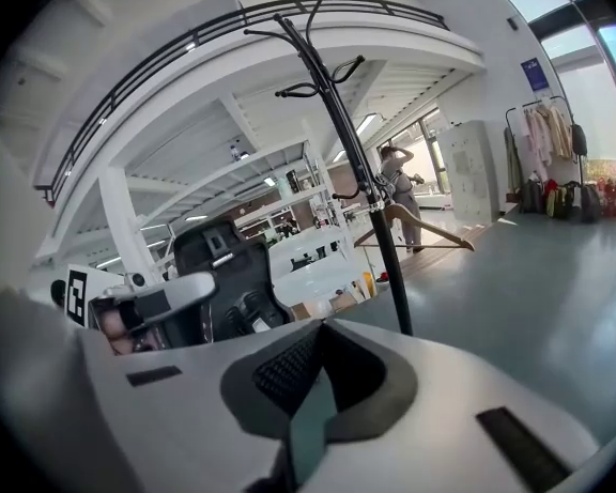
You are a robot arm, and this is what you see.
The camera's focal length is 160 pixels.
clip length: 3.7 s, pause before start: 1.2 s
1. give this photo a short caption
wide-angle view of a bright workspace
2. What's the depth of the rack seen at column 368, row 189 in this frame?
0.43 meters.
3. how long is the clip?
3.7 seconds
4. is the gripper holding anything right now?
no, the gripper doesn't seem to be holding anything.
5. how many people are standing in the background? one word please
one
